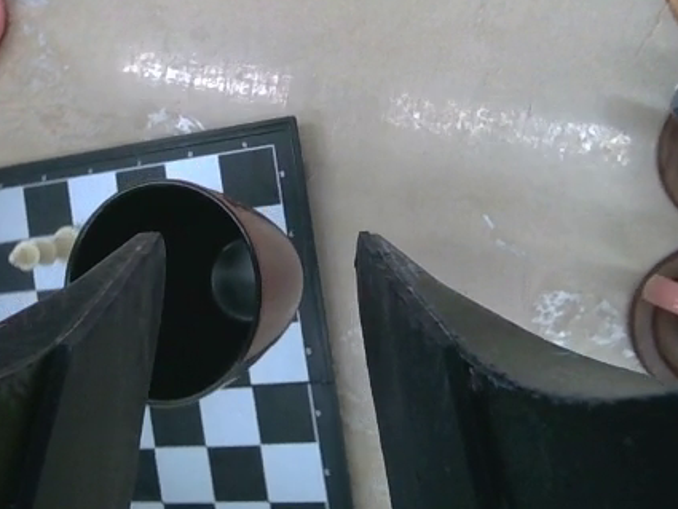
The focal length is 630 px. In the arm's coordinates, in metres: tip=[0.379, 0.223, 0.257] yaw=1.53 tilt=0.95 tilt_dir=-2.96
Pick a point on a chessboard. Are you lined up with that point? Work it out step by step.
Chessboard: pixel (241, 465)
Spot straight below the gripper: (376, 216)
Offset right in the image ≈ -0.081 m
Offset up in the image ≈ -0.153 m
Image right, in the arm's axes = (cos(yaw), sin(yaw)) = (cos(1.53), sin(1.53)) = (0.041, 0.999)
Image up, in the arm's axes = (-sin(yaw), cos(yaw)) = (-0.999, 0.041)
Move = offset right × image right + offset up × image up = -0.081 × (0.041, 0.999) + (-0.153) × (-0.999, 0.041) = (0.150, -0.087) m
Goal = tip + move = (0.379, 0.223) + (0.150, -0.087) = (0.529, 0.136) m
Distance to move = √(0.150² + (-0.087)²) = 0.173 m
Lined up (within 0.02 m)? 0.173 ≥ 0.02, so no
